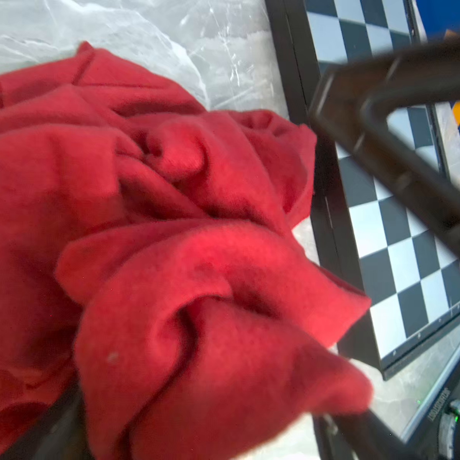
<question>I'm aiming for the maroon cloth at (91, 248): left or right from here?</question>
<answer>That's left.</answer>
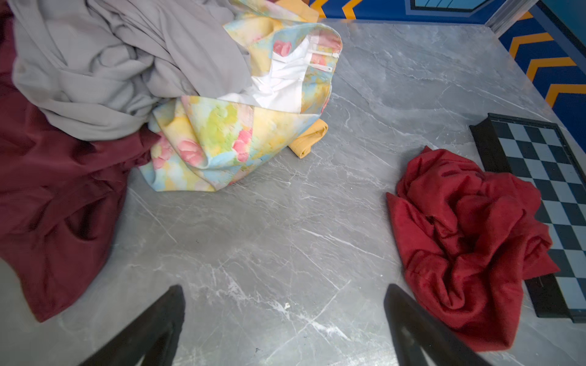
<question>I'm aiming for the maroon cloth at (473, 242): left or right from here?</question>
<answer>That's right.</answer>
